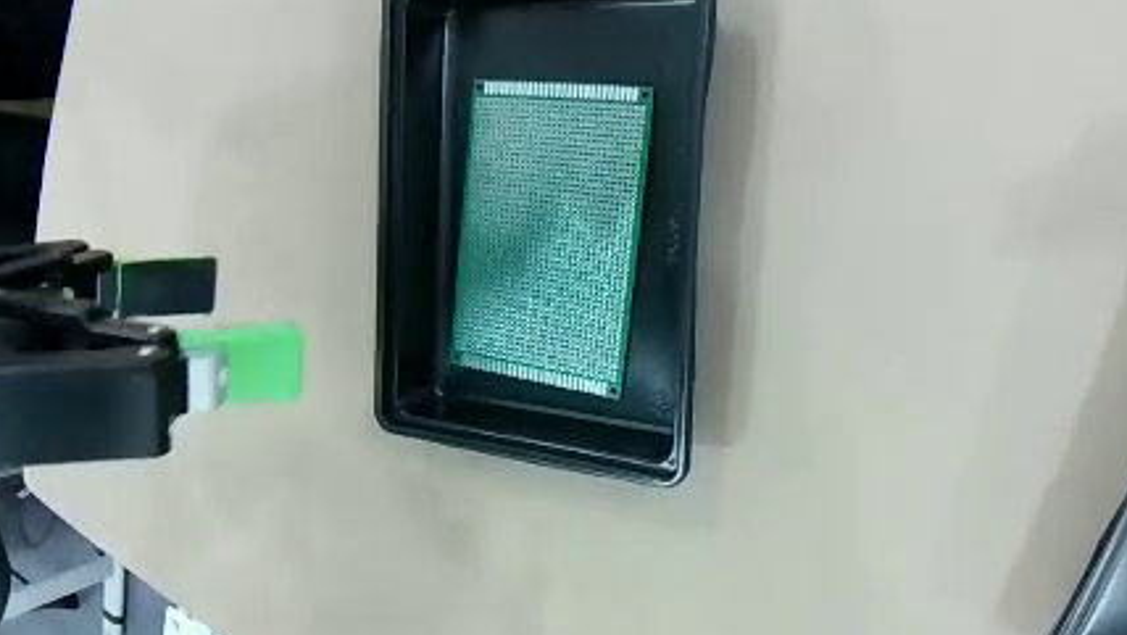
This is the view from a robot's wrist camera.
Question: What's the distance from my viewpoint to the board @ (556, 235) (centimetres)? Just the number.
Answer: 36.5

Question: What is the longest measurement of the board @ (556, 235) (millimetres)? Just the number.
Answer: 121

